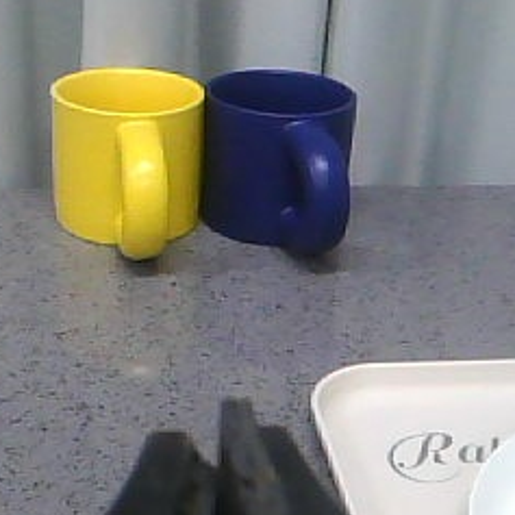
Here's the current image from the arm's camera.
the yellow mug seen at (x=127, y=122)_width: 84 mm
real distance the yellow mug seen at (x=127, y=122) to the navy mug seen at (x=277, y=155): 84 mm
